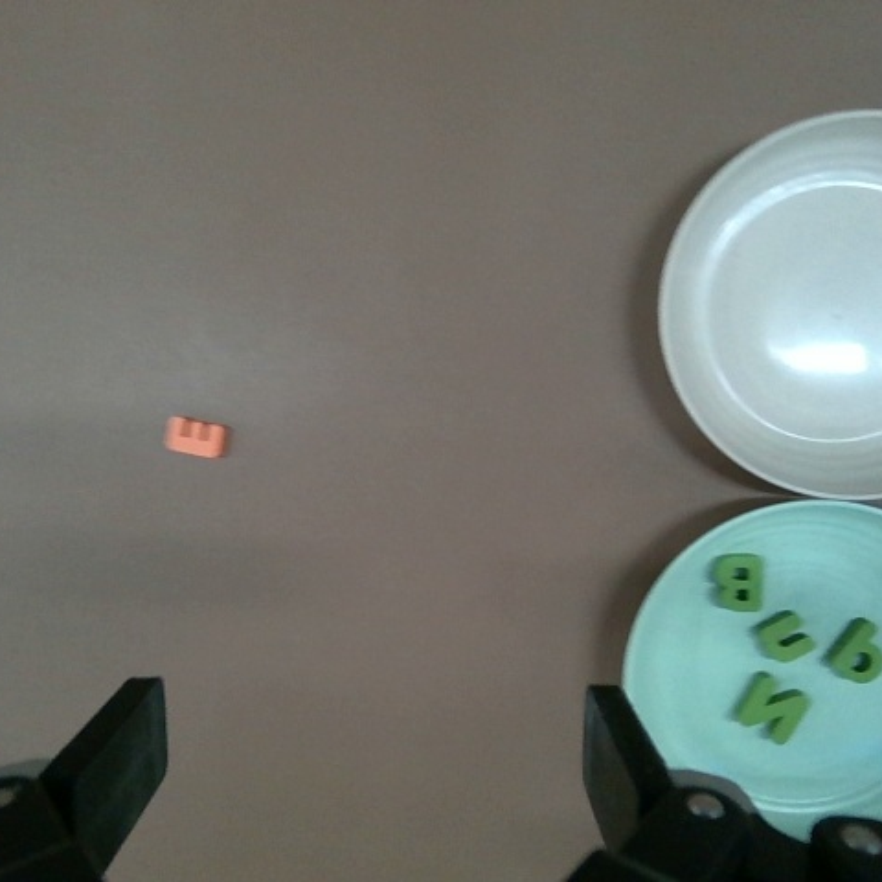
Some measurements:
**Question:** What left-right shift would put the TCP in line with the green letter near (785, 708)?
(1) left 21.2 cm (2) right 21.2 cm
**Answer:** 2

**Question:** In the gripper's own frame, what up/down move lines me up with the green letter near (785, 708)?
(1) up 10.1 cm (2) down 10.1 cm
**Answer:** 2

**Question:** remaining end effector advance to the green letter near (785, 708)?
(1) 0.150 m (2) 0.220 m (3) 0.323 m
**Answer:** 2

